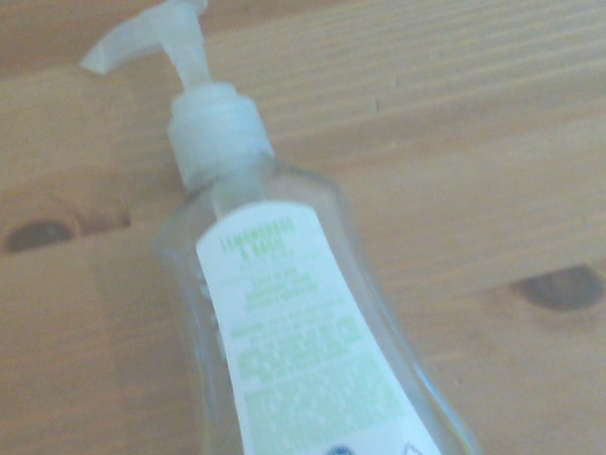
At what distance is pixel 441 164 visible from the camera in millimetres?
258

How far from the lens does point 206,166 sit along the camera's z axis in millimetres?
222

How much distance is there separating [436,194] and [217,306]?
0.086 m

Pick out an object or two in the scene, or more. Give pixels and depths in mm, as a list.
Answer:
- sanitizer (305, 395): 189 mm

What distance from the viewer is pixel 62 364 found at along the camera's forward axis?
234 mm

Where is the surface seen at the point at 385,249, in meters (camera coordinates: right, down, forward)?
(0.025, 0.007, 0.249)

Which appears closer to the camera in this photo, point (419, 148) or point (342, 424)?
point (342, 424)

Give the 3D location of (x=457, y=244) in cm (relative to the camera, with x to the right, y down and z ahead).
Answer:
(4.7, 0.5, 25.1)

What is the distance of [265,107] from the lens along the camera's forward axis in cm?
25.9

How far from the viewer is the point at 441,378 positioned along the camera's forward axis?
0.788 feet

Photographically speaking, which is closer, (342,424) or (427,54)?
(342,424)

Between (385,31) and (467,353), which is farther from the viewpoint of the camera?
(385,31)

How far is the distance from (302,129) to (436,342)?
0.256 ft

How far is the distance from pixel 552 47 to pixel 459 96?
3.6cm

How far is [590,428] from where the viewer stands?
23.9 cm

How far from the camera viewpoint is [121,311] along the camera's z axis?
0.239 meters

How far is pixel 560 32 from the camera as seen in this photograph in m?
0.272

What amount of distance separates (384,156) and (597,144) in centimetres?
6.8
